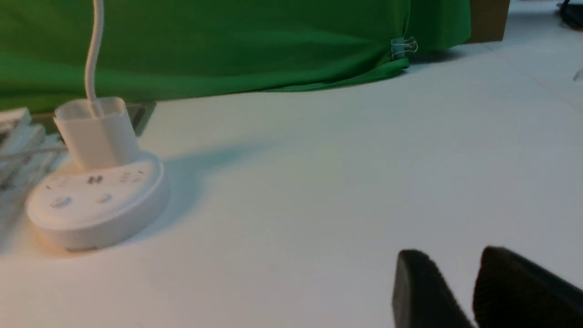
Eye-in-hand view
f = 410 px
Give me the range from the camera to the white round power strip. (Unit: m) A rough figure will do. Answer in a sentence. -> I'd estimate 0.38 m.
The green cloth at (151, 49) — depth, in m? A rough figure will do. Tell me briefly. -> About 0.61 m.
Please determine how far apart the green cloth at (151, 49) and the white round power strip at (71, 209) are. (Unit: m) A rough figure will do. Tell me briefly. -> Best guess: 0.31 m.
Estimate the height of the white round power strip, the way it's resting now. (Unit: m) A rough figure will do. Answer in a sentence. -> It stands 0.03 m high.
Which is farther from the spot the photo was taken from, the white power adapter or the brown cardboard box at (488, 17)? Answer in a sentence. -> I think the brown cardboard box.
